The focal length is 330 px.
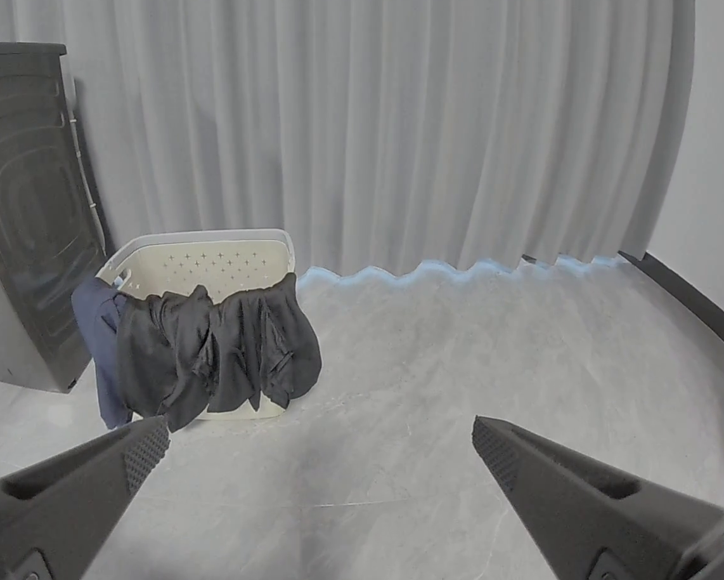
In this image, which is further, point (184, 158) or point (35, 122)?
point (184, 158)

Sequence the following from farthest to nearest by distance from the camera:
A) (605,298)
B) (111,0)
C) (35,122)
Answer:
(605,298)
(111,0)
(35,122)

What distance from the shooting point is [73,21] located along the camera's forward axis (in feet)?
1.710

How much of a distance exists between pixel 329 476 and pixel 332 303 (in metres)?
0.583

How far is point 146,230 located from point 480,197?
118.8cm

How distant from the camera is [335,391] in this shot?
2.621 ft

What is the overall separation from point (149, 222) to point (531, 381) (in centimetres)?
132.1

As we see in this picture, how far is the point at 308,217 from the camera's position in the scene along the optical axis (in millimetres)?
1042

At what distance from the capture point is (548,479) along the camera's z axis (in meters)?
0.075

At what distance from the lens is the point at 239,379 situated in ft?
1.750

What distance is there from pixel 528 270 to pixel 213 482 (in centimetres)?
134.4

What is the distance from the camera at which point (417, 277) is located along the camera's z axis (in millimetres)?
1264

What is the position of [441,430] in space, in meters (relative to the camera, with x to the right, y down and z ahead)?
(0.184, 0.318, 0.726)

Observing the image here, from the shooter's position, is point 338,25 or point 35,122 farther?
point 338,25

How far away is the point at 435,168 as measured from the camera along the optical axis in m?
1.007

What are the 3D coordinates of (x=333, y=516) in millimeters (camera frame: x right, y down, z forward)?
(-40, 420, 551)

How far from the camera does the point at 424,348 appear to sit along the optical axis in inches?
37.38
